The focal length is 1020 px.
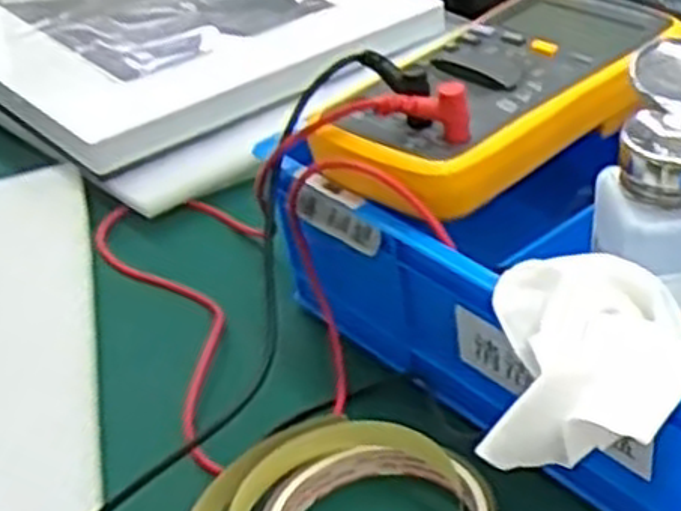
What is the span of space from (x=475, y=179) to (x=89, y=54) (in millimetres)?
347

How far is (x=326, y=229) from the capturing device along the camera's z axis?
17.56 inches

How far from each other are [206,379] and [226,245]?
0.397 ft

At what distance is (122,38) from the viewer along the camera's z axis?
695 millimetres

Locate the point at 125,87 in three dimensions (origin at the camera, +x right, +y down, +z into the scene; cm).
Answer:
(-11.8, -9.4, 63.9)

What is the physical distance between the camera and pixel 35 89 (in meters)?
0.64

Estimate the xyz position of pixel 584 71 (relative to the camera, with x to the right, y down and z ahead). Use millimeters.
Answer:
(107, -80, 443)

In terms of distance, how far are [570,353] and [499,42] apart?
0.620 feet

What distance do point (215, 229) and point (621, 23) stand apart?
249 millimetres

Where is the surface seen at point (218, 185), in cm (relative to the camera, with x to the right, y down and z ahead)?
(-6.4, -3.8, 60.7)

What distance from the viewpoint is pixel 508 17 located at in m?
0.49

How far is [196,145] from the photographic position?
0.61m

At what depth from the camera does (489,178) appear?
410mm

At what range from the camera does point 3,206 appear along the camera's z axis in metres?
0.56

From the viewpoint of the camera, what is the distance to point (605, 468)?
0.36 metres

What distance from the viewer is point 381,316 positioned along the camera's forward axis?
0.45m
